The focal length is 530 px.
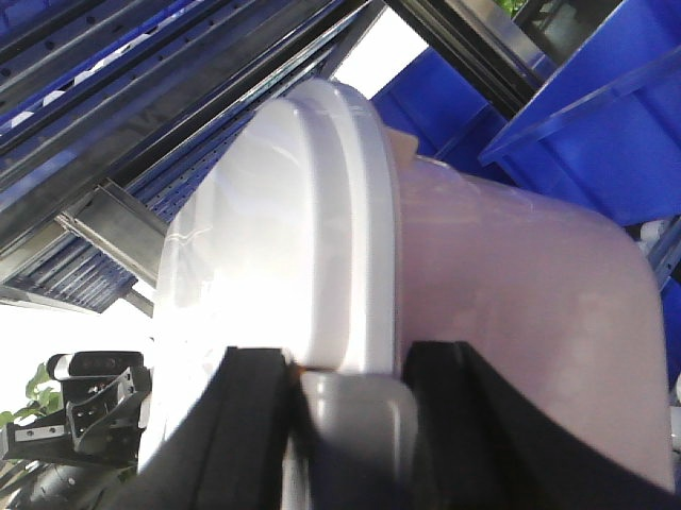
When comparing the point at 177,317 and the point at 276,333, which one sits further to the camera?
the point at 177,317

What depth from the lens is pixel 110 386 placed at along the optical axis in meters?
0.379

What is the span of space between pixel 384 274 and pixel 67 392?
1.336 ft

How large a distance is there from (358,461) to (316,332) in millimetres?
24

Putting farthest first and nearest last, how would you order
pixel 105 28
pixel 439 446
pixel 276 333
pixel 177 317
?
pixel 105 28 > pixel 177 317 > pixel 276 333 > pixel 439 446

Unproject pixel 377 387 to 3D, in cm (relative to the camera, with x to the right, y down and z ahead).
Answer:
(0.7, 2.7, 9.5)

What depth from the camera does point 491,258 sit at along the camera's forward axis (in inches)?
5.63

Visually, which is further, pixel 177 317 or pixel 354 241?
pixel 177 317

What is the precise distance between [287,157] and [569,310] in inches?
3.51

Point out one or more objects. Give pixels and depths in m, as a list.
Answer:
- grey clip (356, 420): 0.094 m
- lid (267, 244): 0.127 m
- white bin (511, 288): 0.144 m

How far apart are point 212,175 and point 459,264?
96mm

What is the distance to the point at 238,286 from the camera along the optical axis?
0.138m

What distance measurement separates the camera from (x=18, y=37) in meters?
0.423

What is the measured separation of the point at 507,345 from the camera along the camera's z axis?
0.138m

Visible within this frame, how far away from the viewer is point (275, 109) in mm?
133

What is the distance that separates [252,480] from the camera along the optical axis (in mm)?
71

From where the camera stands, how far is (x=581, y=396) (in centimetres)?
13.9

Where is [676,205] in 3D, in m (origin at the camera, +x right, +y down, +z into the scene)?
(0.354, -0.034, 0.556)
